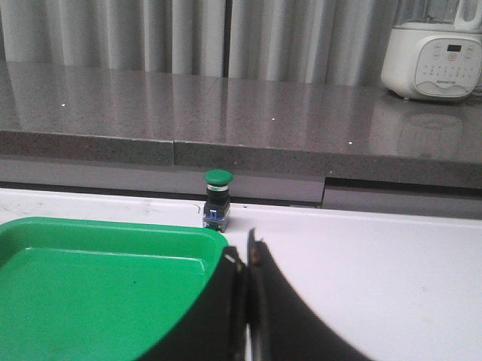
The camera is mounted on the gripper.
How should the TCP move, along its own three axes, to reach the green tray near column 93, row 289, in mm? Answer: Move the gripper 151 millimeters to the left, 172 millimeters down and 211 millimeters forward.
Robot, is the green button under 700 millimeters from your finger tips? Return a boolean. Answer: True
